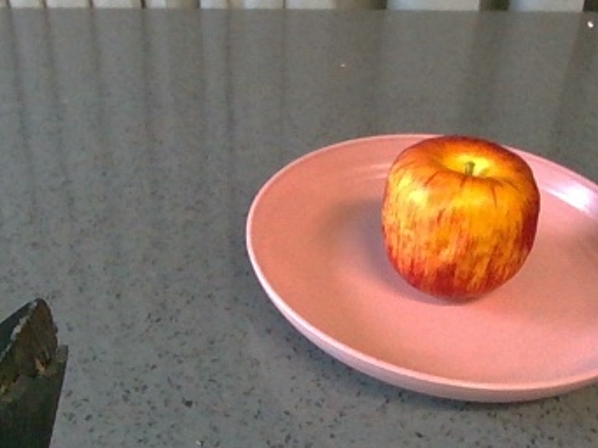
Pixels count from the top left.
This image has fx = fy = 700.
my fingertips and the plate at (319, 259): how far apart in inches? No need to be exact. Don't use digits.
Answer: ten inches
